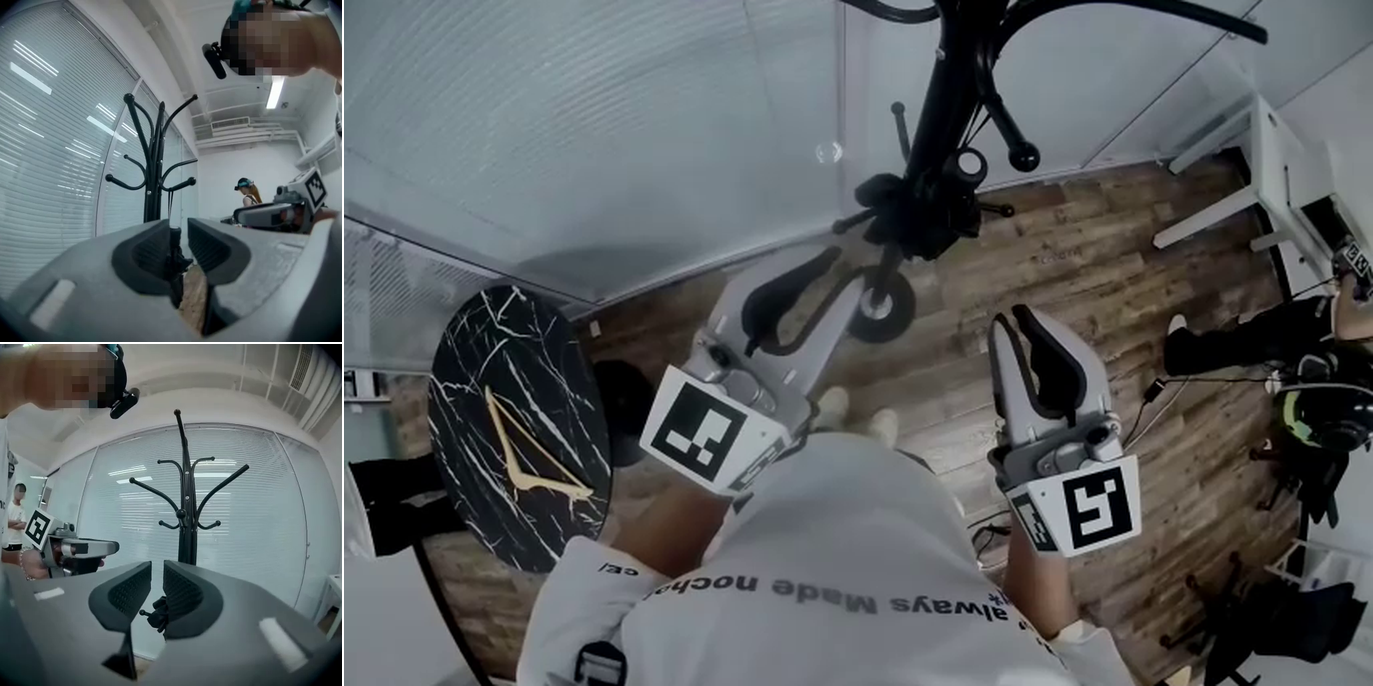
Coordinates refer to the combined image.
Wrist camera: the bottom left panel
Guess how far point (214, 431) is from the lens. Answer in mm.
Depth: 870 mm.
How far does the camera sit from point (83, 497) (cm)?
Somewhere near 95.8 cm.
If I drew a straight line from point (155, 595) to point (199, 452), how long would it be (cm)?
Close to 132.1 cm.
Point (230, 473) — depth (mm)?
About 752 mm.
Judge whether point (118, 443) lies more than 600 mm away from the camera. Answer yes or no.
yes
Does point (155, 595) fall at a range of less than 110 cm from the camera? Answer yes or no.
yes
